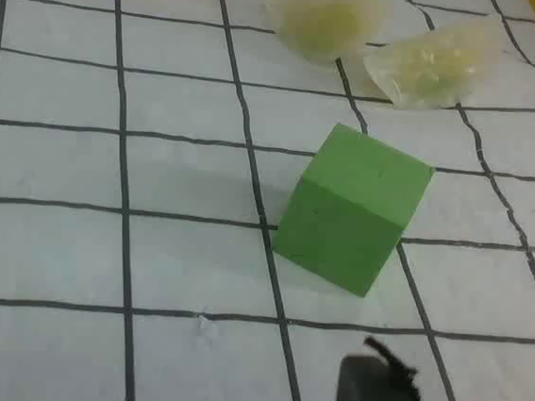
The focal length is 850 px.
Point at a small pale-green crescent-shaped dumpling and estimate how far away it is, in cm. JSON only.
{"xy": [327, 21], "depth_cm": 36.3}
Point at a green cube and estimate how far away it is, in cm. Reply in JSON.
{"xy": [357, 195], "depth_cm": 25.8}
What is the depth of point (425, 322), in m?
0.27
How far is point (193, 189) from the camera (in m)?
0.30
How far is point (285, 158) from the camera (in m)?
0.32
